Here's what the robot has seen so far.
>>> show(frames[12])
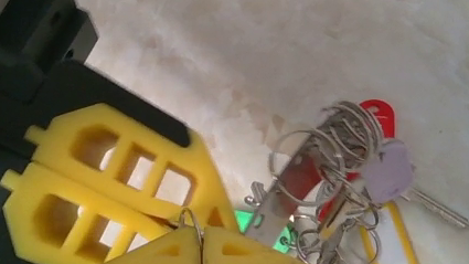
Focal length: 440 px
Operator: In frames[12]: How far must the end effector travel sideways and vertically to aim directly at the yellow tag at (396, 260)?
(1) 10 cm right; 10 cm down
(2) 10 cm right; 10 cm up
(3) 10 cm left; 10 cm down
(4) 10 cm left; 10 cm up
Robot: 1
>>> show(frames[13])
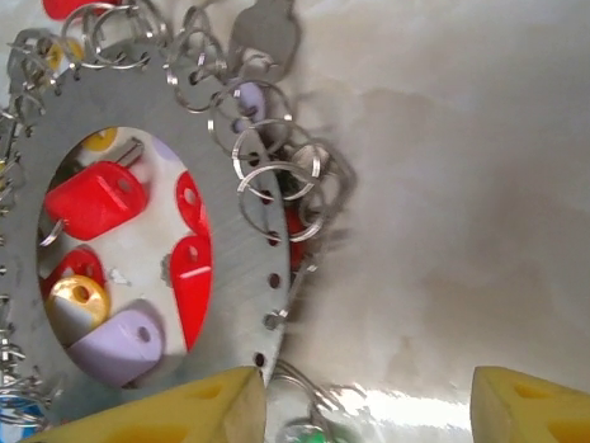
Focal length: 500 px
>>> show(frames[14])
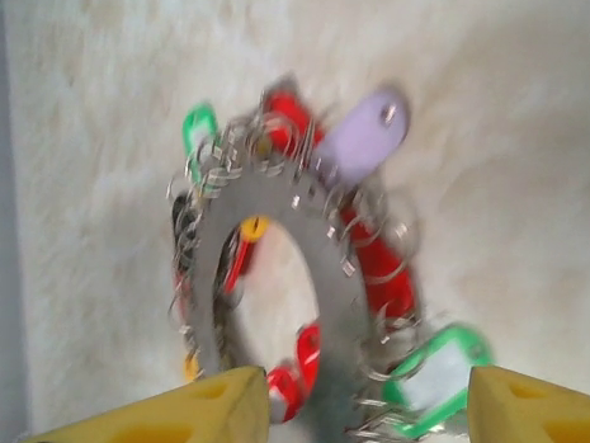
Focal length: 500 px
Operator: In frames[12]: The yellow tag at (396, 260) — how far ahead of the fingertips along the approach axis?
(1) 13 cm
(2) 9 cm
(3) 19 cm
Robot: 2
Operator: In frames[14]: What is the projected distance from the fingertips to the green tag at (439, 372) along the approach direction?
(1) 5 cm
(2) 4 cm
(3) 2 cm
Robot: 1
